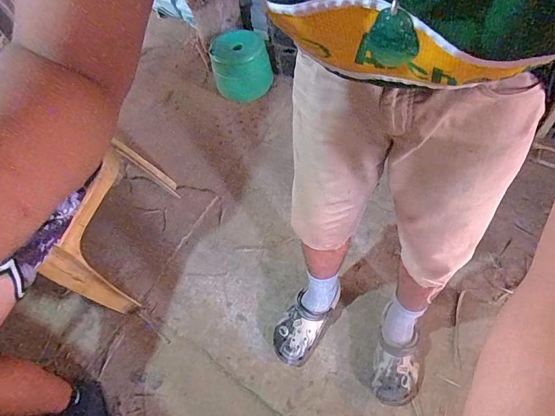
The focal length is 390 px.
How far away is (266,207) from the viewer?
1352 millimetres

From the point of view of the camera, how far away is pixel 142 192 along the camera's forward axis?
53.18 inches

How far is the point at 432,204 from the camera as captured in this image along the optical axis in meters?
0.599

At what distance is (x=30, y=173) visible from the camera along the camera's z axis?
25.7 centimetres

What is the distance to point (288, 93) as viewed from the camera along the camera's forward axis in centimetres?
162.2

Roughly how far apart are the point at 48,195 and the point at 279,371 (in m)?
0.915

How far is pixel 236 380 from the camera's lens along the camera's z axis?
1051 mm

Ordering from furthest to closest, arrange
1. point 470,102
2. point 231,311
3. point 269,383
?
point 231,311, point 269,383, point 470,102

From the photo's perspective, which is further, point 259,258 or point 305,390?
point 259,258

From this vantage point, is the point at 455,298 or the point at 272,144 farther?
the point at 272,144

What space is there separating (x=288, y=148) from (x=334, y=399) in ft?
2.894

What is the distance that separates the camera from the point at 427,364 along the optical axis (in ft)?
3.337

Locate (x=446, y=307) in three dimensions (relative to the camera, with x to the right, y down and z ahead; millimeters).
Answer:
(485, 286, 1083)

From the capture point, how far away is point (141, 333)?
1153mm

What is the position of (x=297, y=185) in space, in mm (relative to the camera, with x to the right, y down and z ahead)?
(38, -42, 715)

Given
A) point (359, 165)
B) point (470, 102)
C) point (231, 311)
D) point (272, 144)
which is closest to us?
point (470, 102)

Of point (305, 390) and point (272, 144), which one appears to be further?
point (272, 144)

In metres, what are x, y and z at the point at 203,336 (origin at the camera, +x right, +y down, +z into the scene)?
(-0.211, 0.371, 1.132)

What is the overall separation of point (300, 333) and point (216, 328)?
0.256 meters

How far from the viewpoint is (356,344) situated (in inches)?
42.07

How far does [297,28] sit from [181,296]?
103.6cm

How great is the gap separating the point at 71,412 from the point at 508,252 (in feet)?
4.245

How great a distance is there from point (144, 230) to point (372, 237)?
750mm
